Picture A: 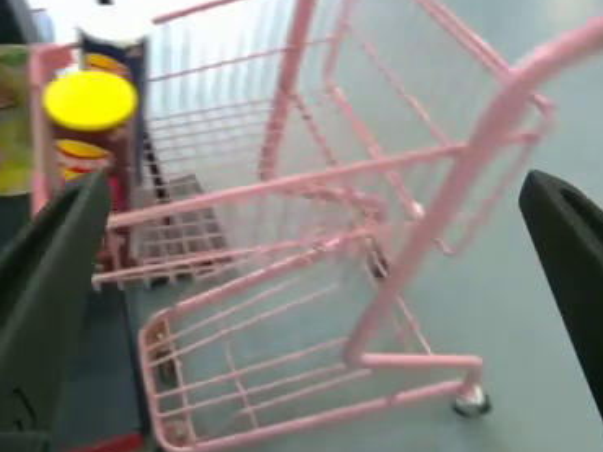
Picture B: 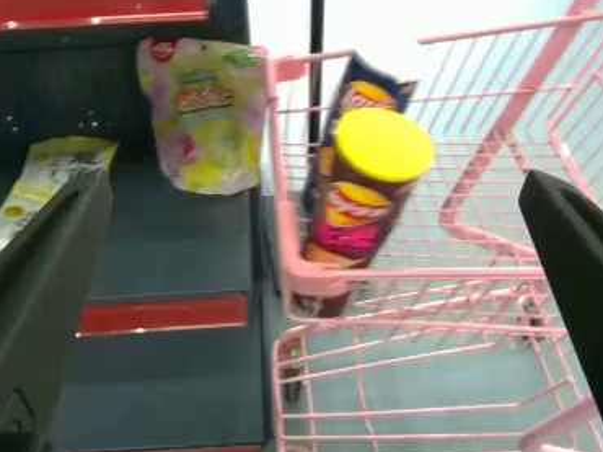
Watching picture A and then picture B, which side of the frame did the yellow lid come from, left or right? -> Left
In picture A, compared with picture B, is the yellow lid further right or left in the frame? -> Left
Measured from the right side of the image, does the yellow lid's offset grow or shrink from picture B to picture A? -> Grow
